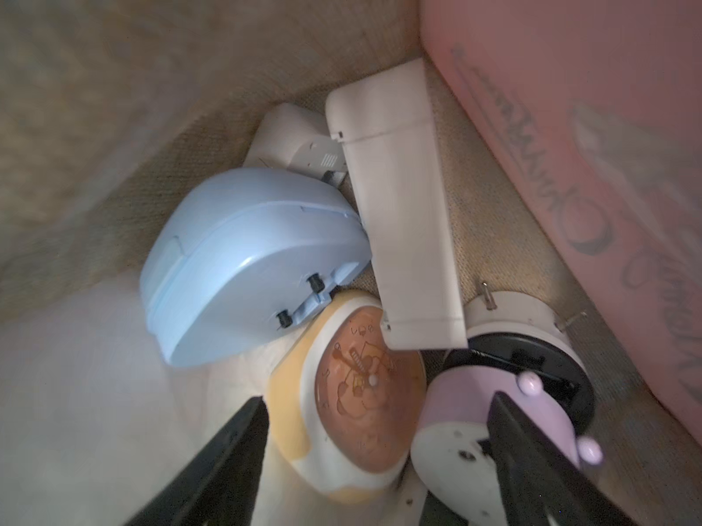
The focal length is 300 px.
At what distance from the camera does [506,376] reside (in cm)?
12.6

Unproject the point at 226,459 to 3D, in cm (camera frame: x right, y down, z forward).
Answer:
(-3.0, 4.5, 7.5)

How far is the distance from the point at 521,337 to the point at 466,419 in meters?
0.048

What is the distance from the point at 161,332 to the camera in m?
0.115

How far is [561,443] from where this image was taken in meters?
0.108

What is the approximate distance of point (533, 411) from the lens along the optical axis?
0.372 ft

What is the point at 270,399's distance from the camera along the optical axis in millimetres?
172

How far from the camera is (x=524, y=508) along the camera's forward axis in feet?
0.254

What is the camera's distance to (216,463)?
72 mm

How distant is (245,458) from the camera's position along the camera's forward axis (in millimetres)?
86

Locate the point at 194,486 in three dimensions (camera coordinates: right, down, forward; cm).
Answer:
(-3.3, 4.5, 6.6)

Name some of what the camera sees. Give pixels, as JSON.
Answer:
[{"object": "lilac clock", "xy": [463, 409]}, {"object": "yellow-rimmed alarm clock", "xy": [358, 432]}, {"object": "pale blue rounded case", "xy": [239, 264]}, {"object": "white boxy case", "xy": [404, 219]}]
